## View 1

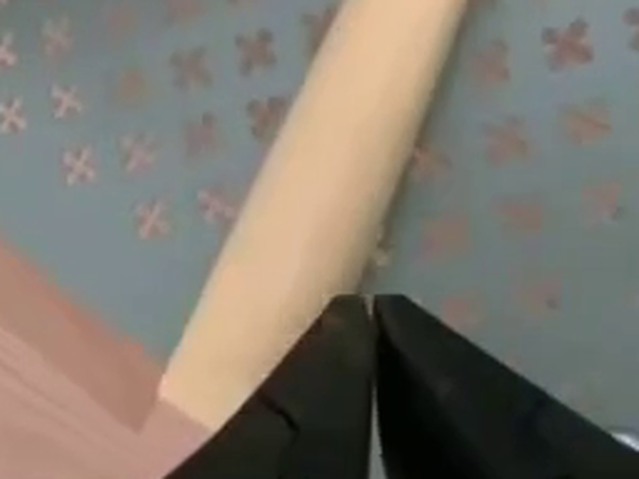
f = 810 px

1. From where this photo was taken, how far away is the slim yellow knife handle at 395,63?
About 11.6 cm
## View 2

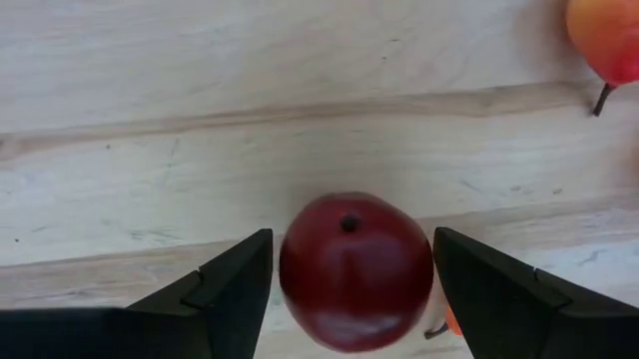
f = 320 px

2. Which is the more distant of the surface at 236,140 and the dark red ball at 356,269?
The surface at 236,140
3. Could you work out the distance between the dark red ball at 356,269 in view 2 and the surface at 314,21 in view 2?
About 7.7 cm
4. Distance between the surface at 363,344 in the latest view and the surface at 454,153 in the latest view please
About 7.4 cm
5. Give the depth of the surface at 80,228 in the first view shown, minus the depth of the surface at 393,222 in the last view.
4.3 cm
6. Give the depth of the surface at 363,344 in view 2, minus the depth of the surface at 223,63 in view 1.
-3.7 cm
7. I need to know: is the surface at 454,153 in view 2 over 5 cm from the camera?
Yes
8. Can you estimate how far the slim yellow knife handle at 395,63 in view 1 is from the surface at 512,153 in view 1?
About 2.1 cm
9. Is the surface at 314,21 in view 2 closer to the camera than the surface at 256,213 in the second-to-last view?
Yes
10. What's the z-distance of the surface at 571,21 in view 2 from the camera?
About 9.9 cm
